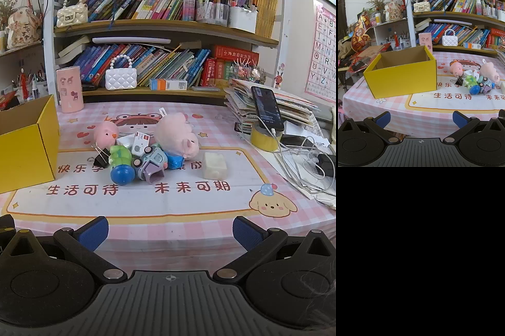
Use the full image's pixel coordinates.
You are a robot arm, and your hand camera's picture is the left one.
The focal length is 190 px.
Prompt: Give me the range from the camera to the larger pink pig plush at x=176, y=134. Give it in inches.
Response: roughly 14.6 in

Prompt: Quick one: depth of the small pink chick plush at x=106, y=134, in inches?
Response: roughly 15.4 in

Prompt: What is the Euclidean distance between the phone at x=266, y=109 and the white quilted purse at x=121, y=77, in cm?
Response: roughly 52.8 cm

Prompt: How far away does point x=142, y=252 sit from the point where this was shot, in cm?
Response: roughly 24.8 cm

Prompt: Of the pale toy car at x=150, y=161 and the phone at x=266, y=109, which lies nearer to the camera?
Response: the pale toy car

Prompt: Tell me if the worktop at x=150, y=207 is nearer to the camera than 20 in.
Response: yes

